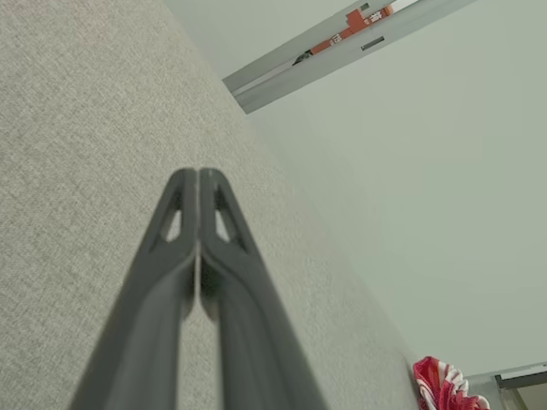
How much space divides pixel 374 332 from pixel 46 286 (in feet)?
1.397

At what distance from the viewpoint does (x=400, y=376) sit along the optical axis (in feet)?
1.842

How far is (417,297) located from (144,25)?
94.0cm

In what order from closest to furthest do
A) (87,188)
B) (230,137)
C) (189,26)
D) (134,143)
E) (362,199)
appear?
(87,188) → (134,143) → (230,137) → (189,26) → (362,199)

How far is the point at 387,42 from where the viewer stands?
0.724 metres

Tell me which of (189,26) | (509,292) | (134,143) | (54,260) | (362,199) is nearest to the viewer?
(54,260)

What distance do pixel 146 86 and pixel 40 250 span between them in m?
0.150

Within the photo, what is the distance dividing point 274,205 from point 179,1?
44.9 cm

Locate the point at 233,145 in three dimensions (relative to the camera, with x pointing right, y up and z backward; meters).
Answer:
(-0.033, 0.049, -0.384)

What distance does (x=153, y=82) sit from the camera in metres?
0.301

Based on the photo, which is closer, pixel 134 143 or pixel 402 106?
pixel 134 143

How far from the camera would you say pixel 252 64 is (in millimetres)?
758

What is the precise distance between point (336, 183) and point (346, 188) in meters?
0.023

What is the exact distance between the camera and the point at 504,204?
3.009 feet

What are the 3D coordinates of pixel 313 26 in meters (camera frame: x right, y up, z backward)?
(0.064, 0.279, -0.717)

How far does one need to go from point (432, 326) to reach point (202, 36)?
2.799 ft

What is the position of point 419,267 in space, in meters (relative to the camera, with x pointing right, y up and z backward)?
(0.297, -0.127, -1.038)

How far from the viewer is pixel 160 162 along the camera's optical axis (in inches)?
10.76

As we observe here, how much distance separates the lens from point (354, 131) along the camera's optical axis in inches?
32.51

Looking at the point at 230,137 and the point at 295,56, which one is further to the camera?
the point at 295,56

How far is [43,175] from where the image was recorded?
0.624 ft

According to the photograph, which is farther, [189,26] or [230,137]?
[189,26]

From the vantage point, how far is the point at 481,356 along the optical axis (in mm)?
1235
